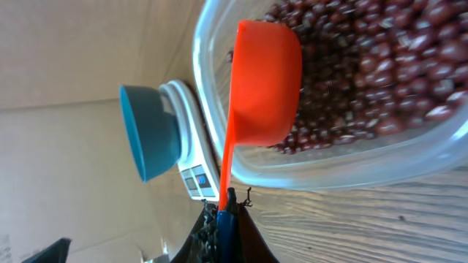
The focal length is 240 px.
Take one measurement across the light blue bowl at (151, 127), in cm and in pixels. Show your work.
True size ≈ 13.8 cm
Edges: (142, 86), (162, 172)
Size in the image = sqrt((162 - 142)^2 + (172 - 86)^2) = 88 px
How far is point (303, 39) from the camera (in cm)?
13.5
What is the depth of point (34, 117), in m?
0.93
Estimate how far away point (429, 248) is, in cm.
13.4
